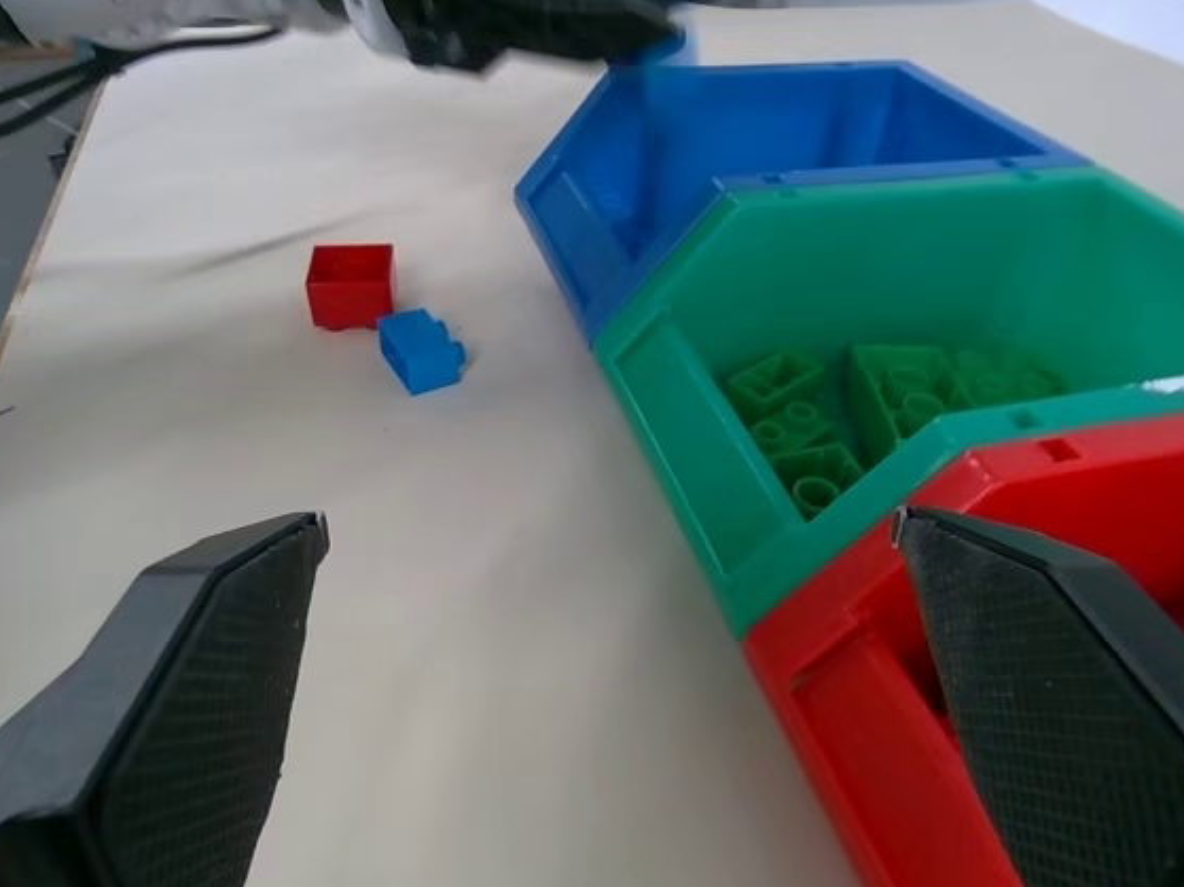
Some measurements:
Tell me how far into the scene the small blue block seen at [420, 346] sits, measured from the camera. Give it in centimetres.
30.0 centimetres
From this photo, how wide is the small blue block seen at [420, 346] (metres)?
0.025 metres
